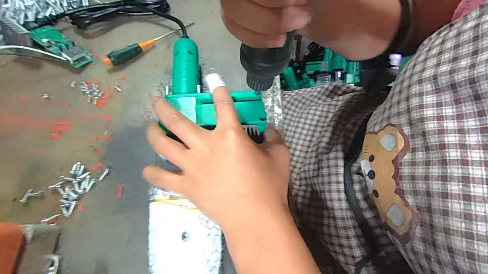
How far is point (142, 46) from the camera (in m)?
0.31
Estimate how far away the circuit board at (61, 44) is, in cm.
29.8
